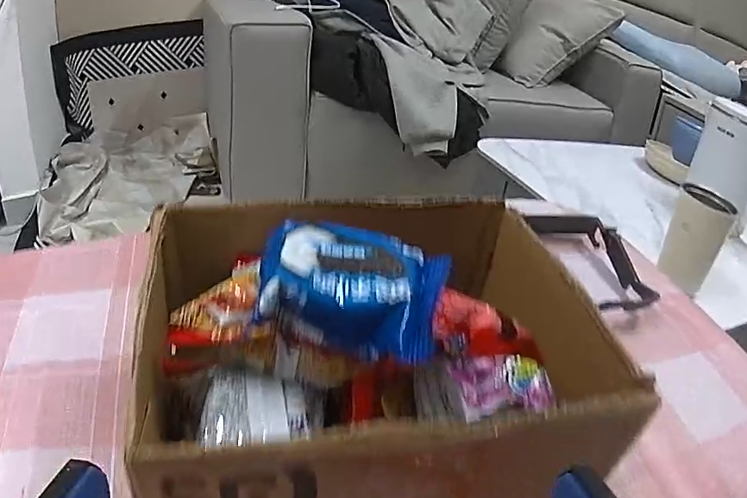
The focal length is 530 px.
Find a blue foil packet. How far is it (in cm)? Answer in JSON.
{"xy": [351, 290], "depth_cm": 22.3}
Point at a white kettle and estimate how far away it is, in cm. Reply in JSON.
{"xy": [739, 142], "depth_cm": 81.7}
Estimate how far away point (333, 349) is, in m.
0.244
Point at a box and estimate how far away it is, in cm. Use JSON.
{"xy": [370, 493], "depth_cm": 21.3}
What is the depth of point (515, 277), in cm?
34.9
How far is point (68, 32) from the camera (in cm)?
171.7
